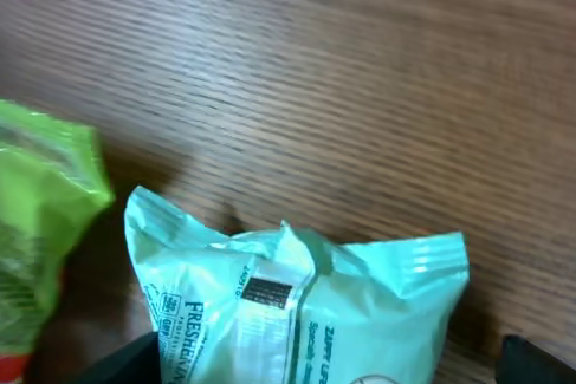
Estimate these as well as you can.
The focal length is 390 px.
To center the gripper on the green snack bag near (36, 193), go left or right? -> left
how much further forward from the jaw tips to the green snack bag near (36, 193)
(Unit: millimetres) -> about 22 millimetres
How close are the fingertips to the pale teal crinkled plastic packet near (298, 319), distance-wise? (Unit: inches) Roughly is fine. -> about 1 inch
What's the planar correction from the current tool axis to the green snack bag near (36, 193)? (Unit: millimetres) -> left: 80 millimetres and up: 33 millimetres
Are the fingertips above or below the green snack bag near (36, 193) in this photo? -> below
